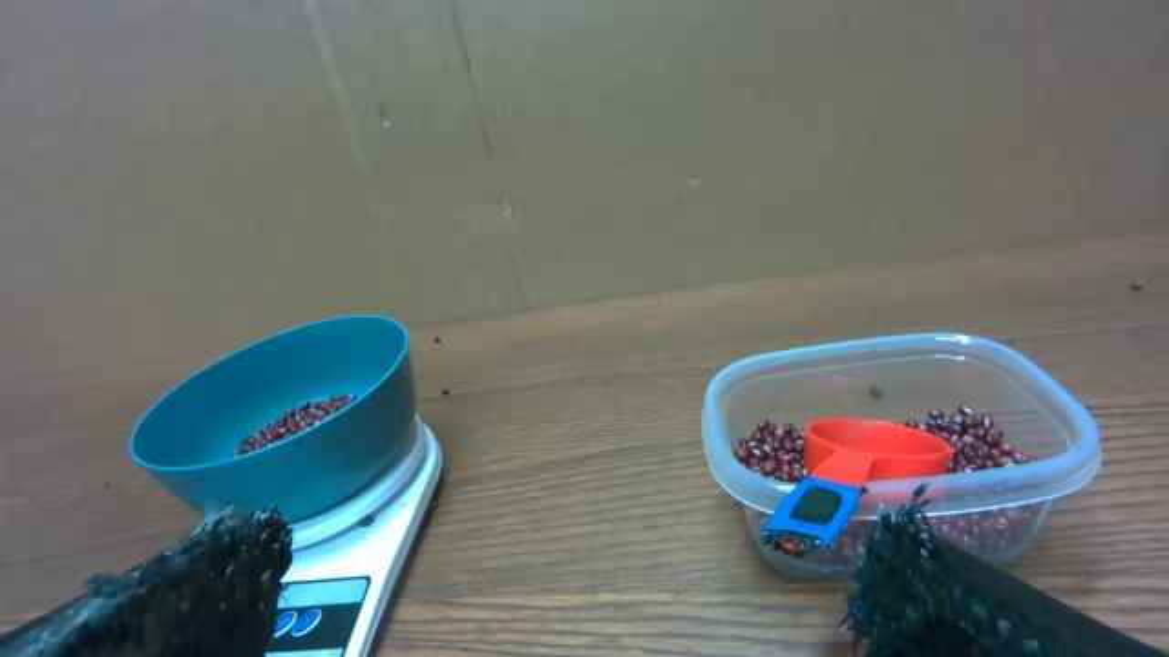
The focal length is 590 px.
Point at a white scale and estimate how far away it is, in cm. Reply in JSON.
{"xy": [355, 541], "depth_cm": 34.3}
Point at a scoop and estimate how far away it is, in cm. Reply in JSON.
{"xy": [859, 449], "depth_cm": 27.7}
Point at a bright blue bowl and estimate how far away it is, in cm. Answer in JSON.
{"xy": [338, 356], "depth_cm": 44.8}
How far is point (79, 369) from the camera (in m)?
0.774
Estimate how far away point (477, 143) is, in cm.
57.9
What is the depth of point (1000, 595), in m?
0.068
